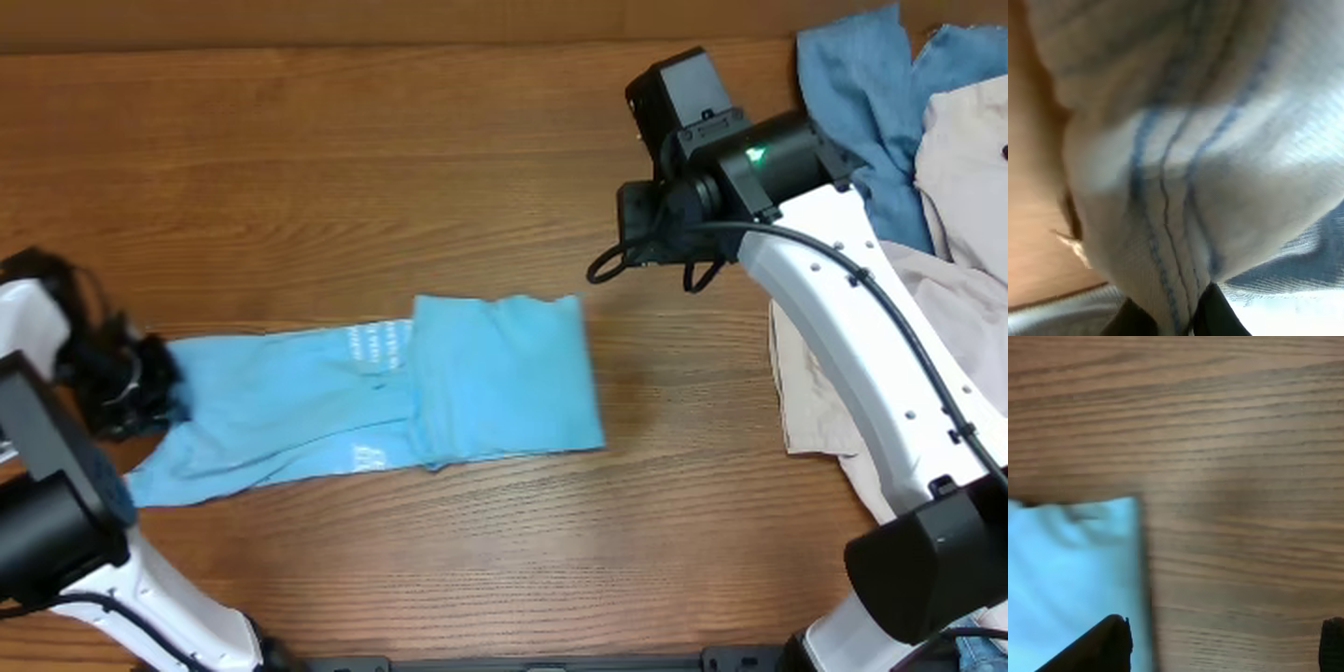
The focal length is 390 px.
Find the depth of point (1108, 396). Use mm.
=> 295 mm
Between point (1115, 369) and point (1131, 397), what's the distance, in mm?
=> 23 mm
How far from the camera would you say point (1168, 507) is, in mm?
=> 296 mm
